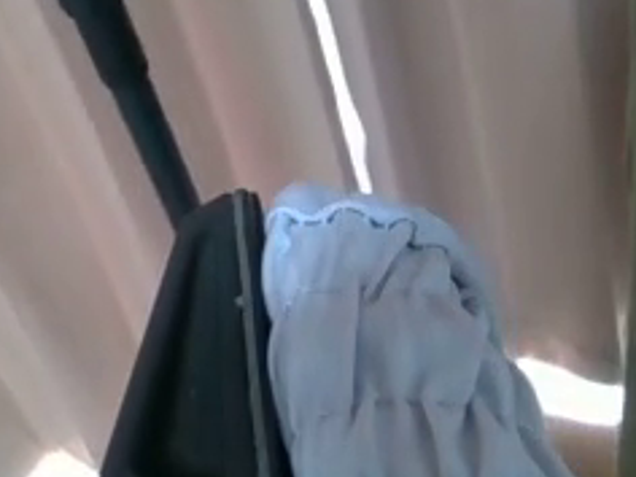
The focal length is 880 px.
Q1. Is it more than 100 cm from the camera to the point at x=553, y=195?
A1. no

Q2. Estimate how far from the lens the point at x=532, y=133 is.
A2. 82.3 cm

Q3. Looking at this photo, would you say the point at x=413, y=184 is nearer to the camera than the point at x=4, y=1?
A3. no

Q4. For this image, determine the depth of the point at x=68, y=462.
A4. 104.2 cm

Q5. Estimate the camera's range to the point at x=343, y=122.
A5. 77.3 cm

Q6. Length of the straight line joining the point at x=343, y=122 and the point at x=82, y=230?
A6. 26.9 cm

Q7. The point at x=82, y=230: less than 50 cm from camera?
A7. no

